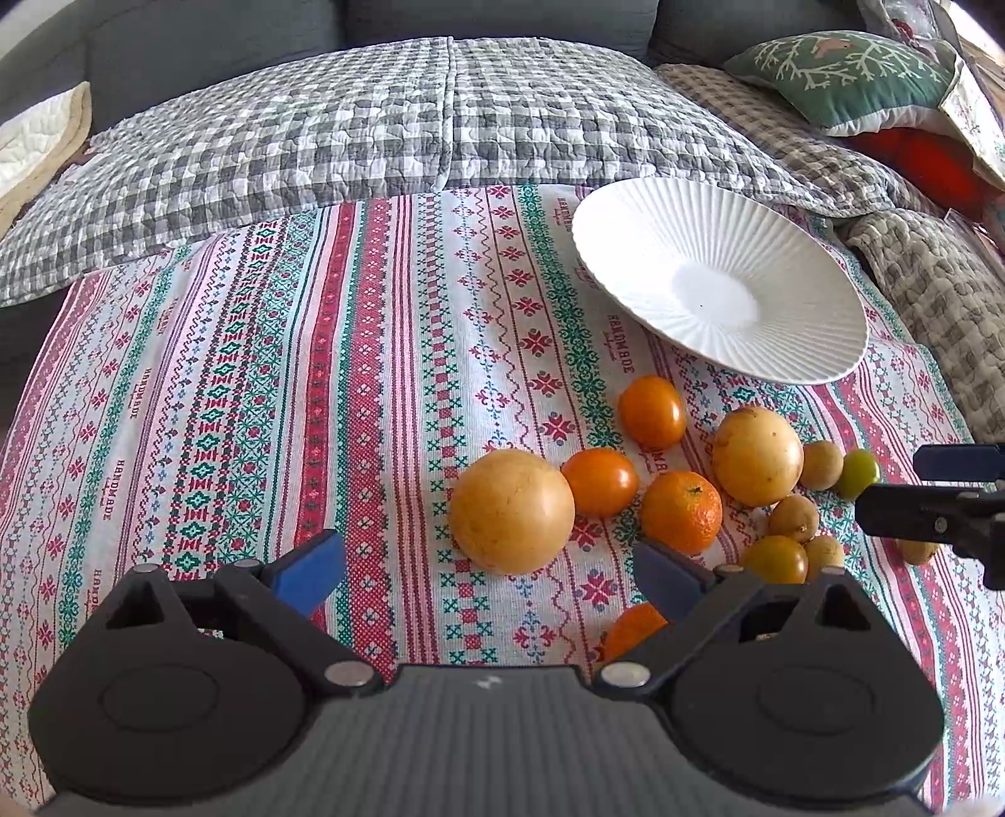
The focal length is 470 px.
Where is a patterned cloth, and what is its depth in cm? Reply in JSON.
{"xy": [228, 395], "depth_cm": 24.7}
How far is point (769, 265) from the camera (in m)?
0.291
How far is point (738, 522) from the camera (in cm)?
20.6
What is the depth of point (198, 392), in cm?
24.8
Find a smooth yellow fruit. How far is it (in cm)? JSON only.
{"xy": [510, 515], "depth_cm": 17.1}
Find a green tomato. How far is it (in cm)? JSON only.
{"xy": [860, 472], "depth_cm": 19.5}
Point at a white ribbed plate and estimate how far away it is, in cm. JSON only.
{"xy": [710, 268], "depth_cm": 30.2}
